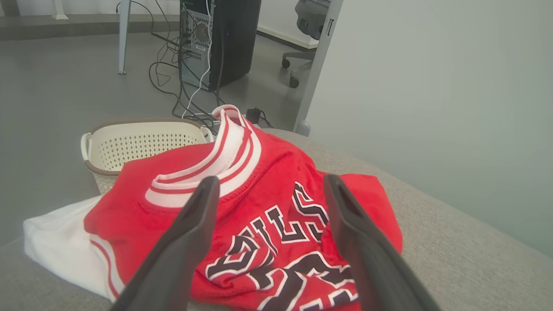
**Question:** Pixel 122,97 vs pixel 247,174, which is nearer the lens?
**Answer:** Pixel 247,174

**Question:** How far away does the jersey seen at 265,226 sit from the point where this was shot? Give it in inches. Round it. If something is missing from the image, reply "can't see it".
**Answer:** 8 in

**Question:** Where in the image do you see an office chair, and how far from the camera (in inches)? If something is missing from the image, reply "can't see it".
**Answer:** 316,9, 61 in

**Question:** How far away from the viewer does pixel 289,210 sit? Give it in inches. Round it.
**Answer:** 9 in

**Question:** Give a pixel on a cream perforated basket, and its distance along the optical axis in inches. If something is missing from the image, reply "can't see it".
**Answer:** 143,144, 31 in

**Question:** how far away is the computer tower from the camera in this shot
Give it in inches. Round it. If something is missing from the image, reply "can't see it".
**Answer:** 50 in

